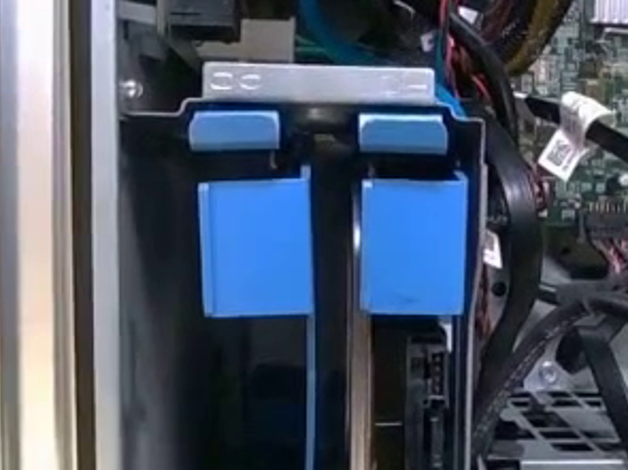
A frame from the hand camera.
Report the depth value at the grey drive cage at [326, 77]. Depth: 0.16 metres.
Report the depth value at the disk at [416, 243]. Depth: 0.16 metres.
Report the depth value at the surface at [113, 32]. Depth: 0.15 metres.
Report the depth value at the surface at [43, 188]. Depth: 0.32 metres.
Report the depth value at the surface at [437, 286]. Depth: 0.16 metres.
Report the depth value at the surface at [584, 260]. Depth: 0.29 metres.
